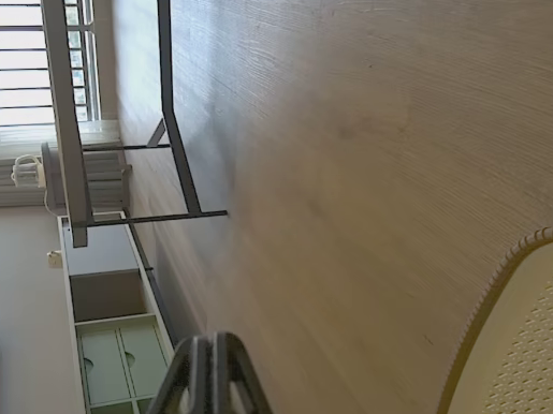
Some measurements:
Operator: Which is closer to where the photo was taken from, the low cabinet at [110, 361] or point [296, 153]?
Robot: Point [296, 153]
